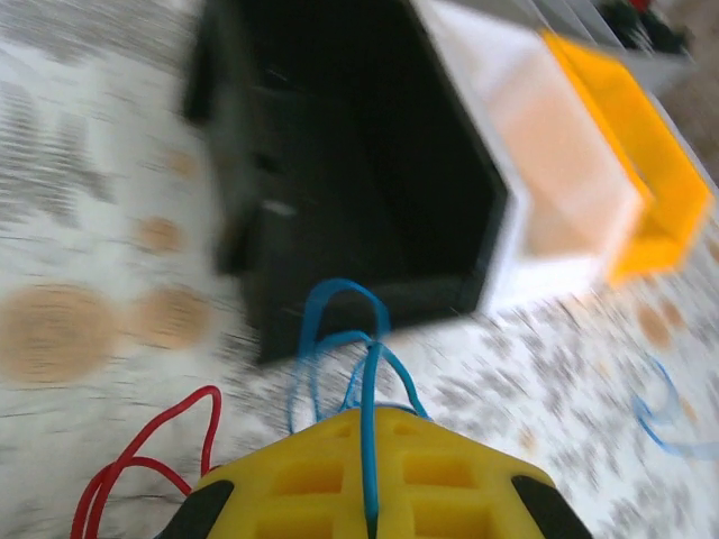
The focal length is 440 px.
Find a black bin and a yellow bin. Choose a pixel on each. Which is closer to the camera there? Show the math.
Black bin: at (355, 171), depth ≈ 27.0 cm
Yellow bin: at (670, 184), depth ≈ 35.2 cm
Compare the depths: 27.0 < 35.2
Closer: black bin
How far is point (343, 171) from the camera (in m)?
0.27
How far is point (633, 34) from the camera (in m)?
0.42
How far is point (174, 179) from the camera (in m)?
0.21
